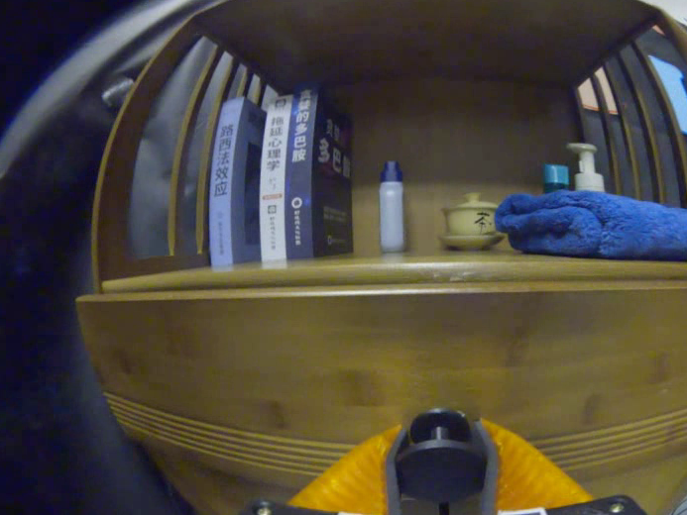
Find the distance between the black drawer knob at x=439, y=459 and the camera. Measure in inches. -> 3.8 in.
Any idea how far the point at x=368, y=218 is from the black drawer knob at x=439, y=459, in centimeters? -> 45.3 cm.
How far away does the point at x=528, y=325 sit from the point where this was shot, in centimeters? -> 12.3 cm.
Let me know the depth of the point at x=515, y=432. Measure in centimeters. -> 12.3 cm.
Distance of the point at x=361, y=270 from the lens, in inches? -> 6.4 in.
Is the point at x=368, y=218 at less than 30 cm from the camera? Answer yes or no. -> No.
